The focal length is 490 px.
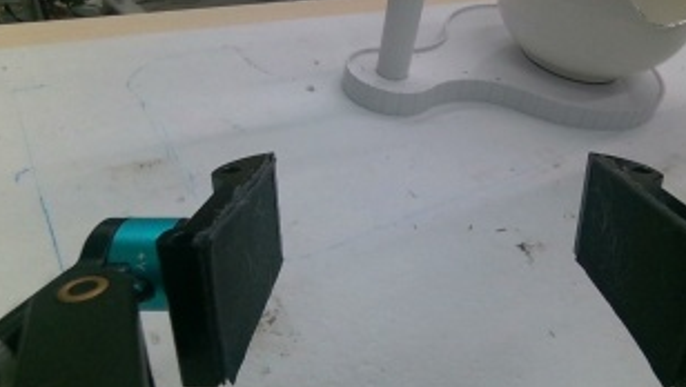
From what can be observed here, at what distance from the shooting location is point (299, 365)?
0.165 m

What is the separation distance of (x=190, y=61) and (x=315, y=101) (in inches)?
3.26

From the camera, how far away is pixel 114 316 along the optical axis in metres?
0.067

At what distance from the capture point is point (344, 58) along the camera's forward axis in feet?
1.080

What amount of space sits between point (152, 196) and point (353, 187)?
0.290ft

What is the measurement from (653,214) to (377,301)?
0.403 ft

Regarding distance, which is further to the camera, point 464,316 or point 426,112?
point 426,112

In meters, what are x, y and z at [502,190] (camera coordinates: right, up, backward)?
(0.083, 0.002, -0.246)

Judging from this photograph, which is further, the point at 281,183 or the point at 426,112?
the point at 426,112

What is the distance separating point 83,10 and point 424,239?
5.858 feet

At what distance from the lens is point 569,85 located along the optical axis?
313 millimetres

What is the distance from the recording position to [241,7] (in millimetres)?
383

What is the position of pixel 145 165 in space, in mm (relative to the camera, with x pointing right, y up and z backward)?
(-90, 13, -230)

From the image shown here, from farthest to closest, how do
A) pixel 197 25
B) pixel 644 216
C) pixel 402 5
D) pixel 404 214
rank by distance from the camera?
pixel 197 25 → pixel 402 5 → pixel 404 214 → pixel 644 216

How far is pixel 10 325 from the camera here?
7.3 centimetres

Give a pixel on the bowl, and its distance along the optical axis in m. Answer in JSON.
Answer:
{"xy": [593, 1], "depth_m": 0.261}

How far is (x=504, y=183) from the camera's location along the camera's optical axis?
25.0 cm

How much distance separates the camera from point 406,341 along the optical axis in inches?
6.93
